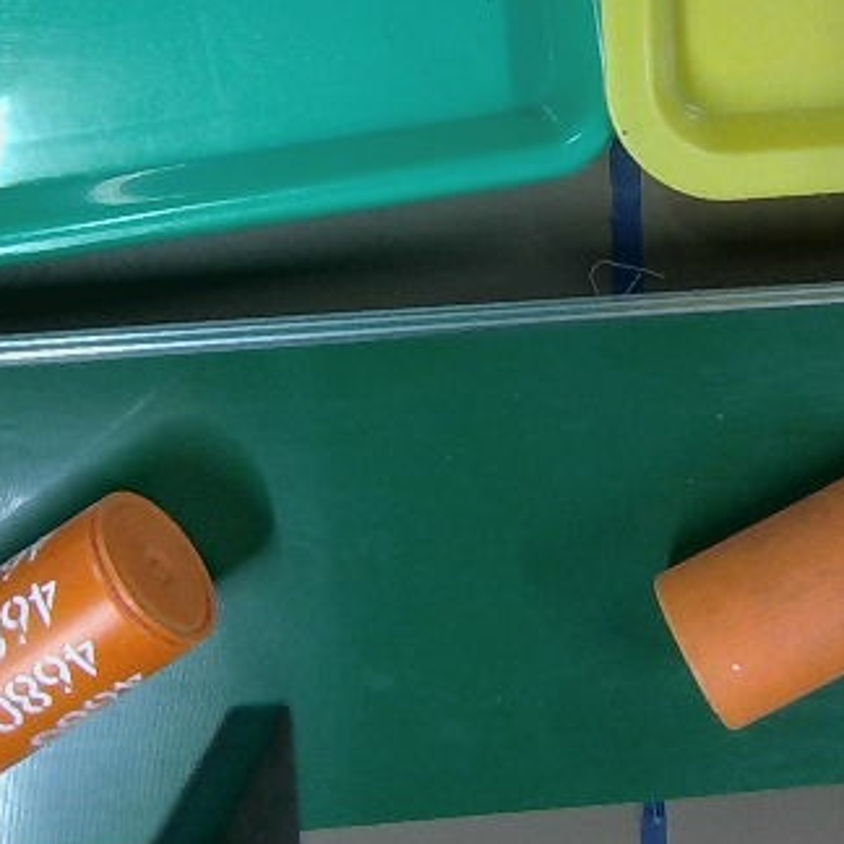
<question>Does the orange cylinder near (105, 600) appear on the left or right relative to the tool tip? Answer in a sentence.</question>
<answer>Pretty sure it's left.</answer>
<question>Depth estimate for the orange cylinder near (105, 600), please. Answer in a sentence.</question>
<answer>That's 11.8 in.</answer>
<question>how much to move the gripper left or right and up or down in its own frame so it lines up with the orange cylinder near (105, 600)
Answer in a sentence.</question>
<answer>The gripper should go 5.0 in to the left and 1.3 in down.</answer>
